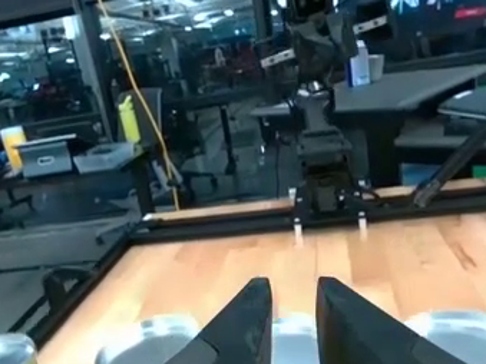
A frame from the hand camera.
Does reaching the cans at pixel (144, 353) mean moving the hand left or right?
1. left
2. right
1
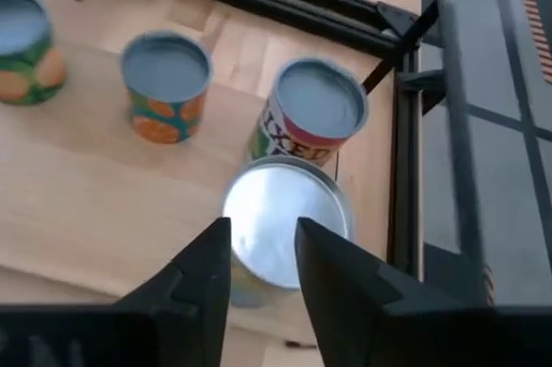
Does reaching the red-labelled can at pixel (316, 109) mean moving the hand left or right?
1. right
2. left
1
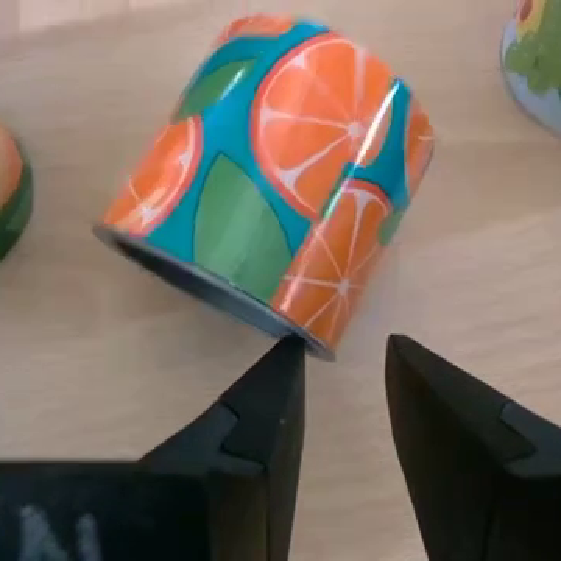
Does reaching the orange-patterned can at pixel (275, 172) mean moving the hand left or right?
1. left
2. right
1
